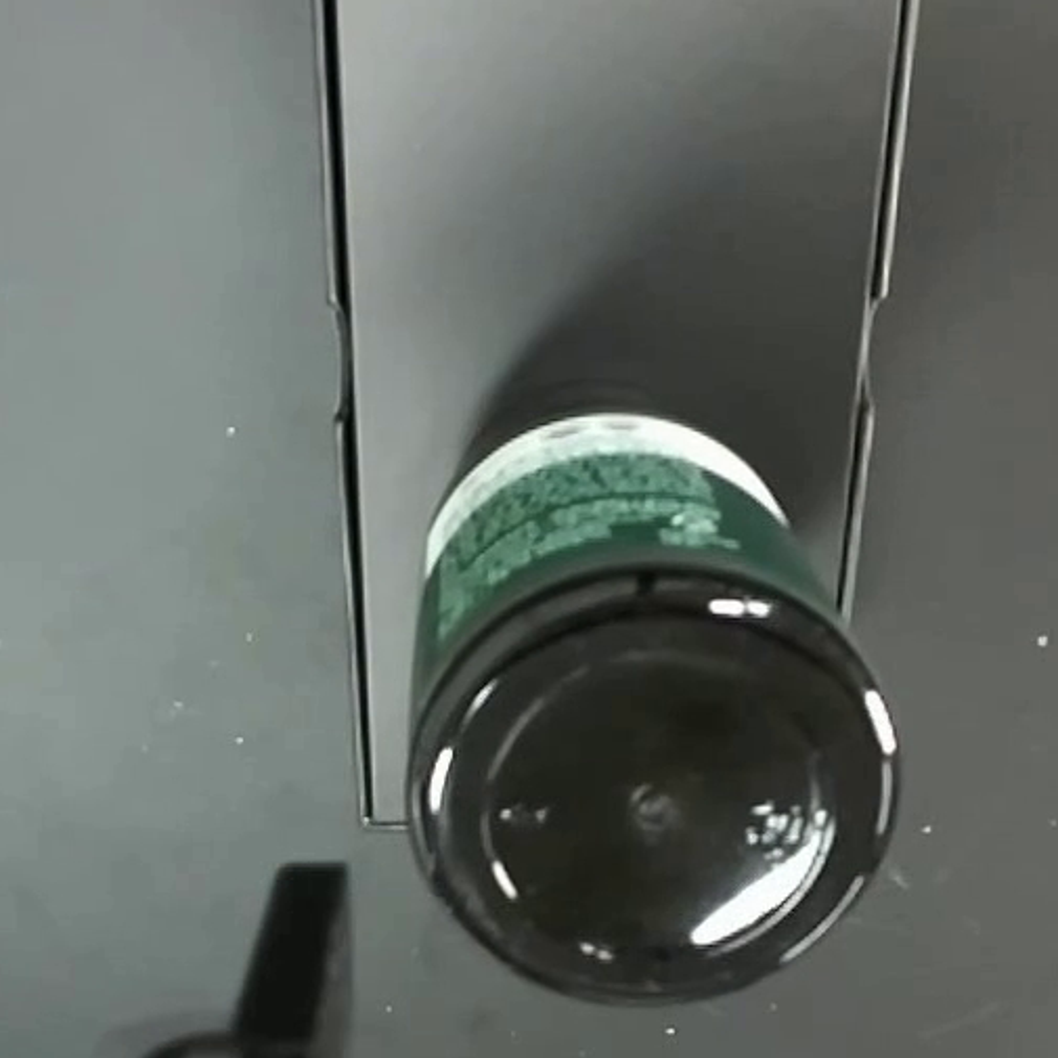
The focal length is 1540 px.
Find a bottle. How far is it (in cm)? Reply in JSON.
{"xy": [650, 816], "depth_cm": 19.8}
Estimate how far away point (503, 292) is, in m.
0.28
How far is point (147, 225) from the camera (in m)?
0.35
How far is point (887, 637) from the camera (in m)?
0.40
